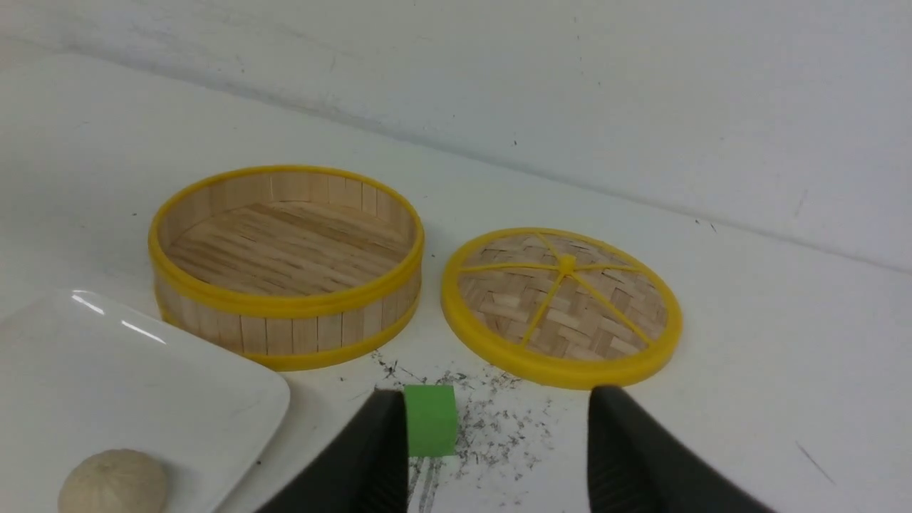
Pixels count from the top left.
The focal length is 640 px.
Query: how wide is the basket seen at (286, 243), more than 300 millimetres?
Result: No.
